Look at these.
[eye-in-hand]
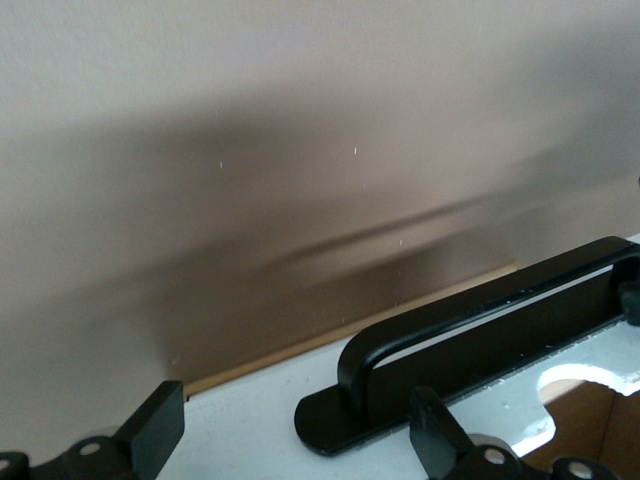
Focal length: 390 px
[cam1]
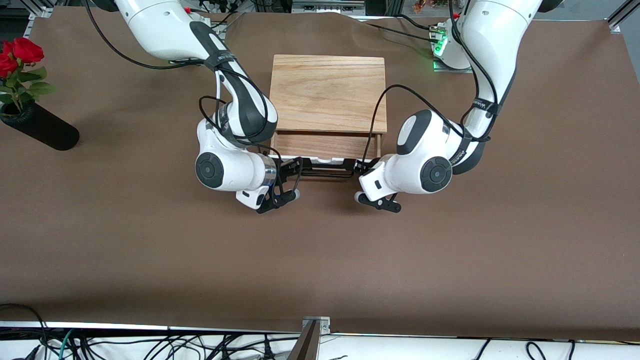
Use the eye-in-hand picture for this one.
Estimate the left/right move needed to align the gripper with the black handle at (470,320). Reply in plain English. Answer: About 0.075 m right, I think.
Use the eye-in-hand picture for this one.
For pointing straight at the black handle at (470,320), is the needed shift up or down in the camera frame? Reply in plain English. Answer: Up, as the camera sees it.
